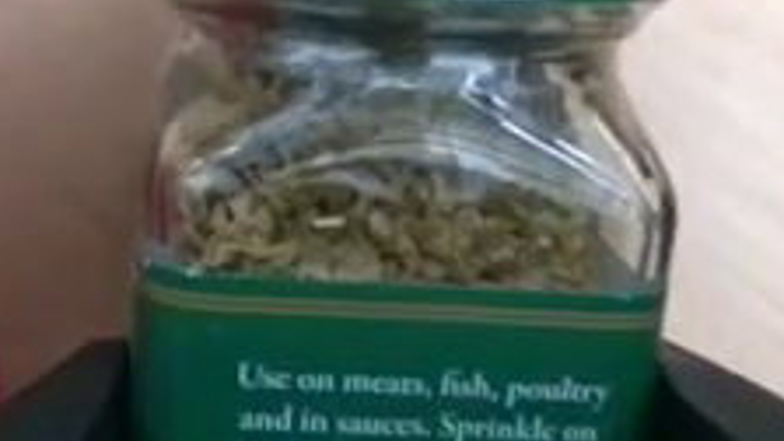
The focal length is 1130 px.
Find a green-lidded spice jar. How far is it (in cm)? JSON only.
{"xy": [414, 204], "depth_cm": 8.4}
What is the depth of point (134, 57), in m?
0.14
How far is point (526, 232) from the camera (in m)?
0.08
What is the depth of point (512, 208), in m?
0.08
